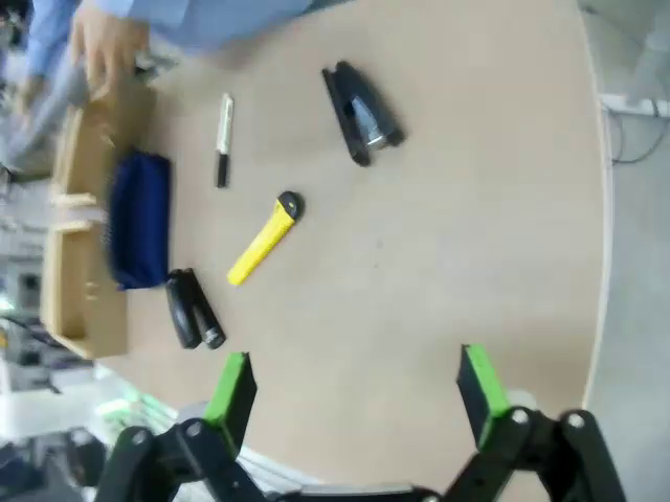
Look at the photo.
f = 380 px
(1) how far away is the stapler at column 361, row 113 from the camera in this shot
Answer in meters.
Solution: 0.367 meters
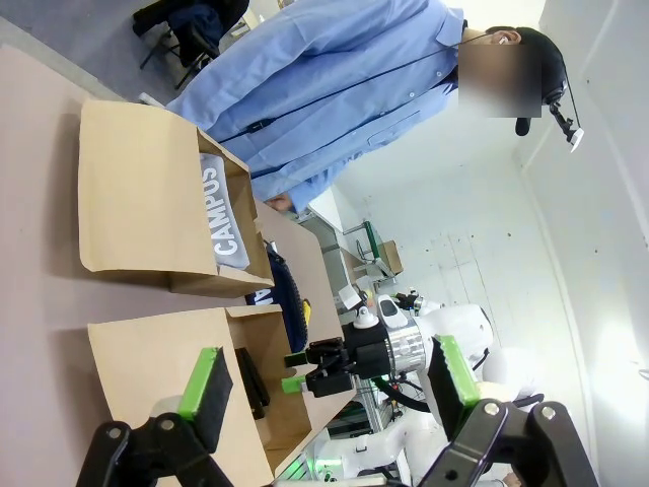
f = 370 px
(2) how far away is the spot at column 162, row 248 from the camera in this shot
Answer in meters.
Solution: 0.389 meters
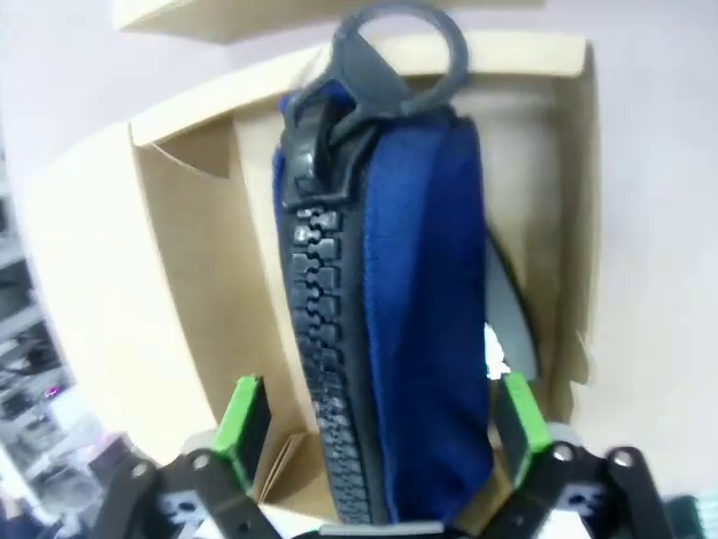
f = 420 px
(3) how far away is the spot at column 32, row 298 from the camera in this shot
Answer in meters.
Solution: 1.666 meters
